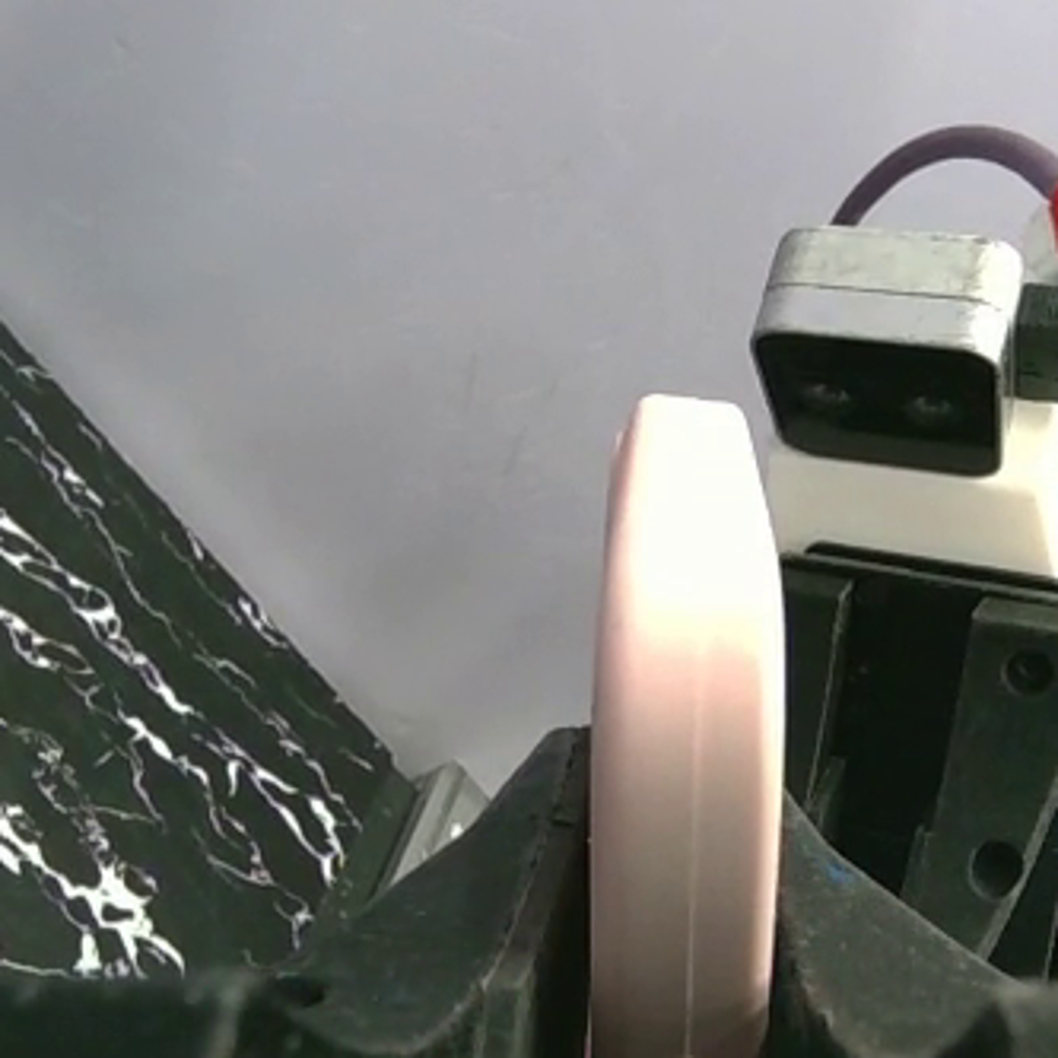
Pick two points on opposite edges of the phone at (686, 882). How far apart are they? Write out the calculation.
Real size ≈ 1.3 cm
Edge pixels: (593, 879), (777, 886)
Size in pixels = √((777 - 593)² + (886 - 879)²) = 184 px
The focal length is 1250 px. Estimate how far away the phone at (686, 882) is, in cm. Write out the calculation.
Distance from the camera = focal length × real size / size in pixels = 1250 × 1.3 / 184 = 8.8 cm
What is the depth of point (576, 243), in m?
0.666
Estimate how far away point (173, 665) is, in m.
0.666
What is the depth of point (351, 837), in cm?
72.1
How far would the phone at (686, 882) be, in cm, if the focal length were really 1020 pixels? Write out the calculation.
Distance from the camera = focal length × real size / size in pixels = 1020 × 1.3 / 184 = 7.2 cm
